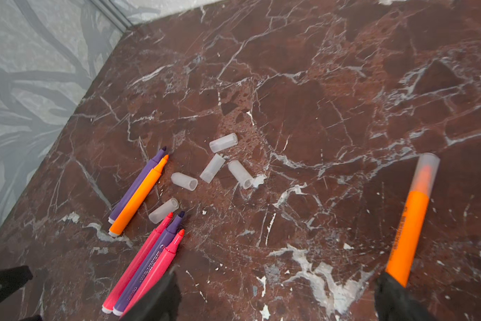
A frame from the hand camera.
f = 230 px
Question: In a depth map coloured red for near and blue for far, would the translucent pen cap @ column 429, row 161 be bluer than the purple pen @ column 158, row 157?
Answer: No.

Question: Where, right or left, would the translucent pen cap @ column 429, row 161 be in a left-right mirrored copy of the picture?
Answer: Left.

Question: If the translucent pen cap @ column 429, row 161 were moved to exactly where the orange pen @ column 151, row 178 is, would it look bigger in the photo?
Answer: No.

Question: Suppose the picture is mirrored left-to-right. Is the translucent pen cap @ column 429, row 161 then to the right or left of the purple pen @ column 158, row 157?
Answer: Left.

